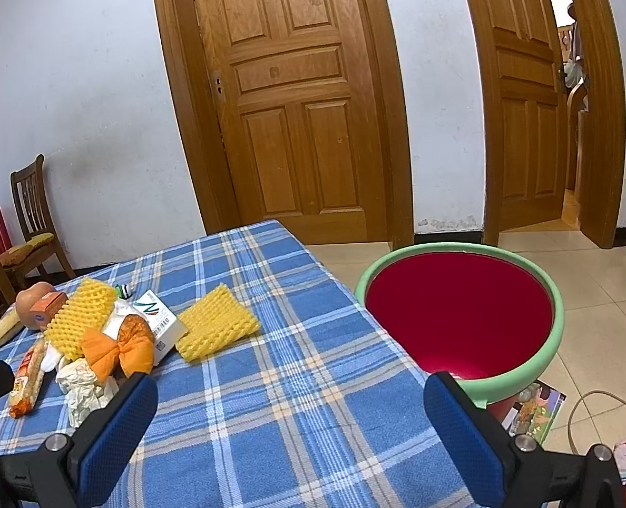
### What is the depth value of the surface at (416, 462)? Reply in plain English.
The camera sees the surface at (416, 462) at a depth of 0.15m.

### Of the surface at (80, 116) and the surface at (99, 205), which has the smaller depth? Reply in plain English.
In this photo, of the surface at (80, 116) and the surface at (99, 205), the one closer to the camera is the surface at (80, 116).

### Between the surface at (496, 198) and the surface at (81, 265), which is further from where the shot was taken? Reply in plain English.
Checking the surface at (81, 265) against the surface at (496, 198), the farther from the camera turns out to be the surface at (81, 265).

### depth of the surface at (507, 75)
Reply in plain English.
Seen from the camera, the surface at (507, 75) lies at a depth of 1.26m.

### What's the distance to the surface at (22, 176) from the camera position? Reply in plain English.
The distance between the lens and the surface at (22, 176) is 1.34m.

